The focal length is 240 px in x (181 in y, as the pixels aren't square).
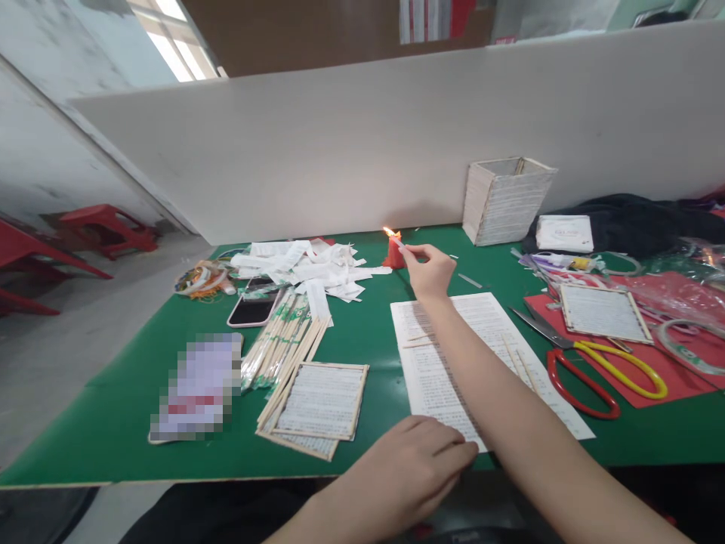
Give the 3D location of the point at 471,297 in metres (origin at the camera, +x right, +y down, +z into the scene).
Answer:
(0.199, 0.062, 0.413)

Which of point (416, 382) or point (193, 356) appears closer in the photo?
point (416, 382)

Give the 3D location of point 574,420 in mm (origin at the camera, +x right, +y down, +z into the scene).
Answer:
(240, 224, 247)

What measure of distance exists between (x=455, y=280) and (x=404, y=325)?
6.43 inches

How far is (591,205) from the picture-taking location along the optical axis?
0.512 metres

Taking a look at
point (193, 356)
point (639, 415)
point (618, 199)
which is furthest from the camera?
point (618, 199)

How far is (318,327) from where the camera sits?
1.373 ft

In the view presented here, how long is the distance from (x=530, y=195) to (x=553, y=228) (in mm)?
118

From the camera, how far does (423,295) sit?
323 mm

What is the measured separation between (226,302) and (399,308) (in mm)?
344

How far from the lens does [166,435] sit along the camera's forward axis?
311 millimetres

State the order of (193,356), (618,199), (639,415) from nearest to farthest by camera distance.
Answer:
1. (639,415)
2. (193,356)
3. (618,199)

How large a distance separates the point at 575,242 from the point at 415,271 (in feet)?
1.249

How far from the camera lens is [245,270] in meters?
0.504

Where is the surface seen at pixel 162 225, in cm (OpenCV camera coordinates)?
(-193.5, -61.4, 256.3)

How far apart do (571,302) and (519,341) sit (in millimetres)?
134

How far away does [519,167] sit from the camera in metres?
0.479

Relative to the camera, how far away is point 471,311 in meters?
0.394

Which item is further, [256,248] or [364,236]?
[364,236]

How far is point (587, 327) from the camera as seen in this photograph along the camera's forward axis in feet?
1.067

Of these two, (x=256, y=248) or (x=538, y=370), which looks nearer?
(x=538, y=370)

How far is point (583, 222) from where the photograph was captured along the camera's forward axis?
1.492 ft

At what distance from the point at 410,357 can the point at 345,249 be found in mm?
334
